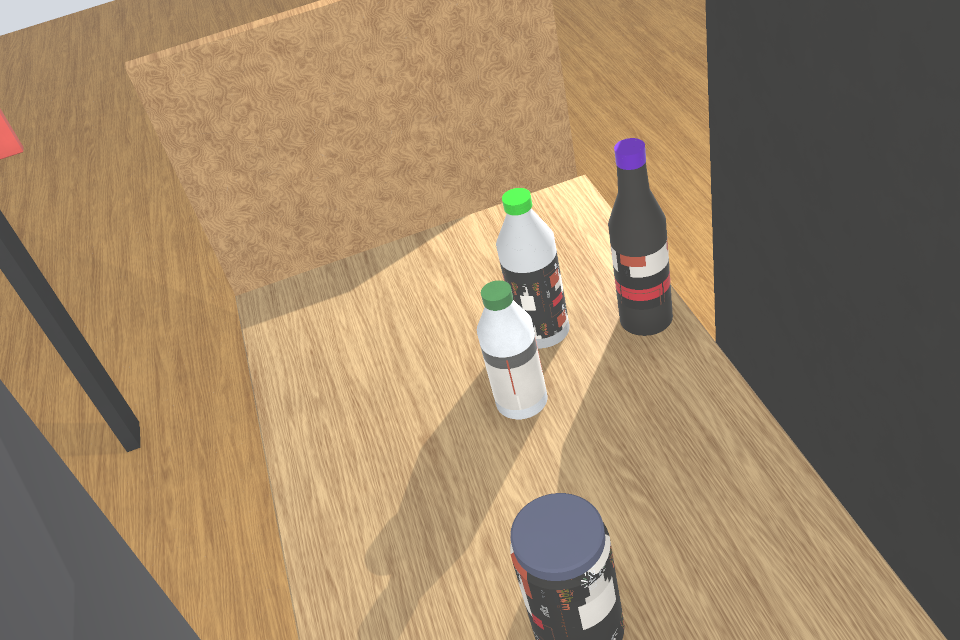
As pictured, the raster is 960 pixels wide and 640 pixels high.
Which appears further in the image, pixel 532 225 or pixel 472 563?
pixel 532 225

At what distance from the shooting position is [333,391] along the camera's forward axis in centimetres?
109.0

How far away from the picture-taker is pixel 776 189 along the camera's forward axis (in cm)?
120.5

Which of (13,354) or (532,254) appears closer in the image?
(532,254)

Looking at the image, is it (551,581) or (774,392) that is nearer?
(551,581)

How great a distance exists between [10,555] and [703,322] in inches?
67.13

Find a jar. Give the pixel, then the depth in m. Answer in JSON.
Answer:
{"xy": [566, 570], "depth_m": 0.691}

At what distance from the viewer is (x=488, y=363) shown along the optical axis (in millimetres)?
963

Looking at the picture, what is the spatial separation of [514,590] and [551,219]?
0.548 meters

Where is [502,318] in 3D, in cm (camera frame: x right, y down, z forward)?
(2.2, -0.1, 92.3)

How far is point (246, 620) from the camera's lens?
1.985 meters

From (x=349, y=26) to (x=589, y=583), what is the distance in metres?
0.753

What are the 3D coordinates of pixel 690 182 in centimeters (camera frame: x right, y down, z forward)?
(62.2, -40.6, 279.8)

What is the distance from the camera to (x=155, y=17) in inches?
179.05

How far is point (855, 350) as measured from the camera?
1152mm

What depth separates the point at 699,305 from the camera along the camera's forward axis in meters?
2.414

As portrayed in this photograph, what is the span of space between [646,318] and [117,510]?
1690 millimetres

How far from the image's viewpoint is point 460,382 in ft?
3.483
